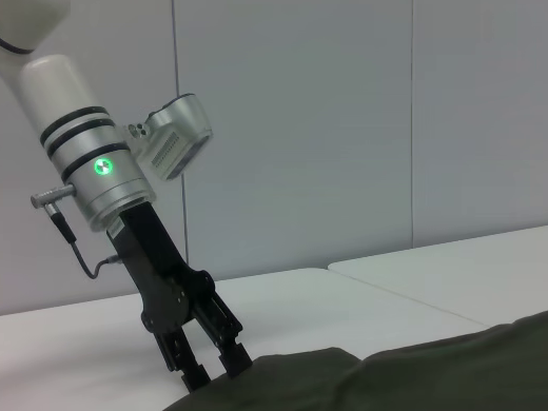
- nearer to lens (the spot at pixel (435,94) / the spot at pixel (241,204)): The spot at pixel (241,204).
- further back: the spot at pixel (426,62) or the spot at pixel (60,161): The spot at pixel (426,62).
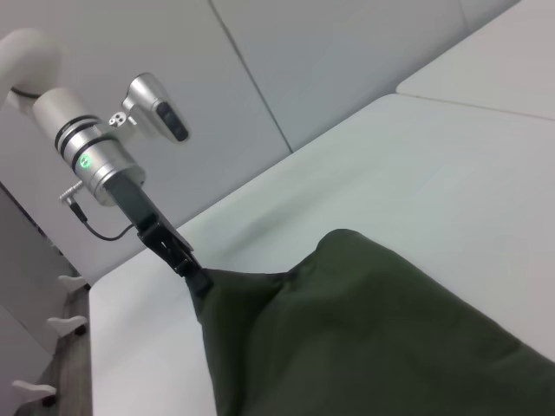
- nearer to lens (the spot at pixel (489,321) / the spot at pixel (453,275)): The spot at pixel (489,321).
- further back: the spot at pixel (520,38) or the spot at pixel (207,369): The spot at pixel (520,38).
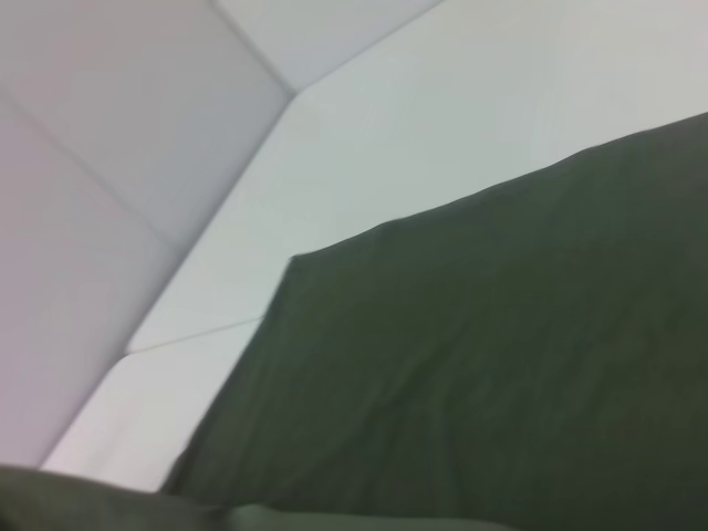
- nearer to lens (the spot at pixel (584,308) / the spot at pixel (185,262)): The spot at pixel (584,308).
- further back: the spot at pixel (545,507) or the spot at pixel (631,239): The spot at pixel (631,239).
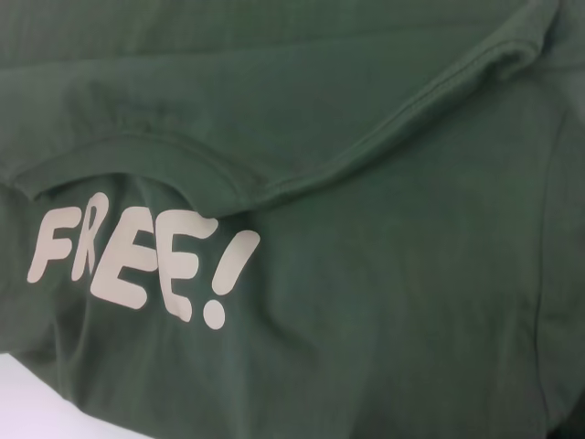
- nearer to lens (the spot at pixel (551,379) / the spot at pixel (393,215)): The spot at pixel (551,379).
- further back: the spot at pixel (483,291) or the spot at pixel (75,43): The spot at pixel (75,43).
